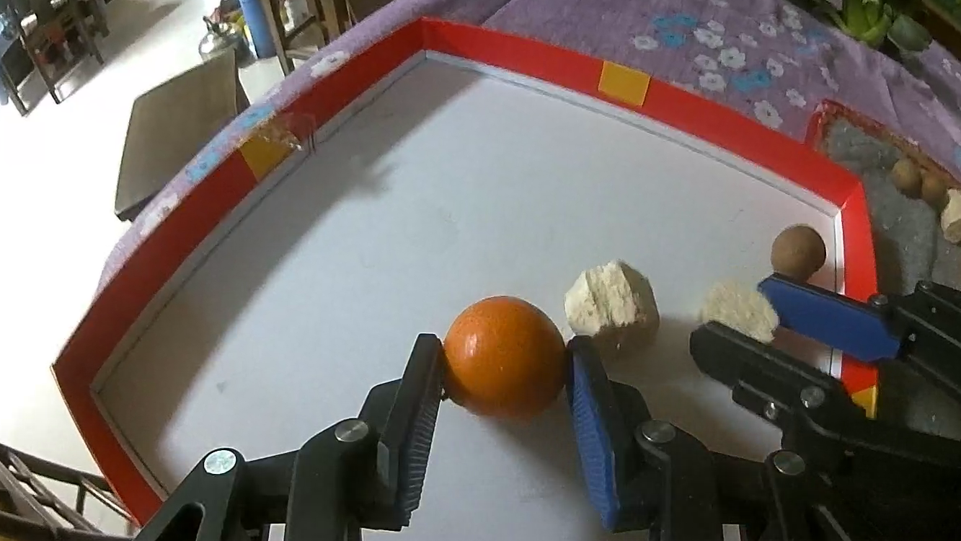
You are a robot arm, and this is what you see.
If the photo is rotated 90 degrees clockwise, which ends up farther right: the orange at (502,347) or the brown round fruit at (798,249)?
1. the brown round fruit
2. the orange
1.
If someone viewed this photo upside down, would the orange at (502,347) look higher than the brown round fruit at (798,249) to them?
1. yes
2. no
1.
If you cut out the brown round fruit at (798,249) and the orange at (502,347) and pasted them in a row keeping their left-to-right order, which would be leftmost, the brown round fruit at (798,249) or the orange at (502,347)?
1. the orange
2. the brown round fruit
1.
